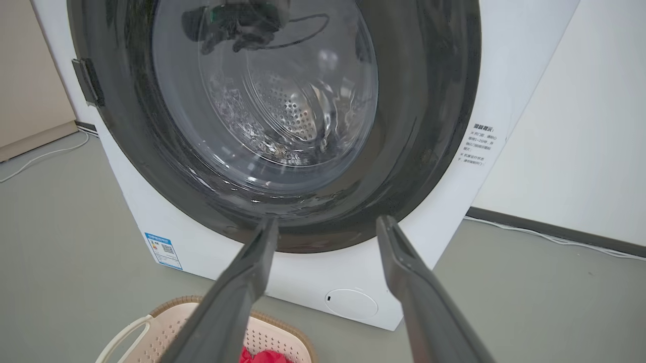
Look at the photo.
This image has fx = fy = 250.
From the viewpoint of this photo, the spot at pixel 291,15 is 11 in away.
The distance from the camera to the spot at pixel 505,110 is 10 in.
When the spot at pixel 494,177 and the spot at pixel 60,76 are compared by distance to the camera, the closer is the spot at pixel 494,177.
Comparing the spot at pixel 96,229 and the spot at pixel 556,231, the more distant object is the spot at pixel 556,231.
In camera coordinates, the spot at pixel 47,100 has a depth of 40 in.
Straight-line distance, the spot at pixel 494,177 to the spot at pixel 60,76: 72 in.
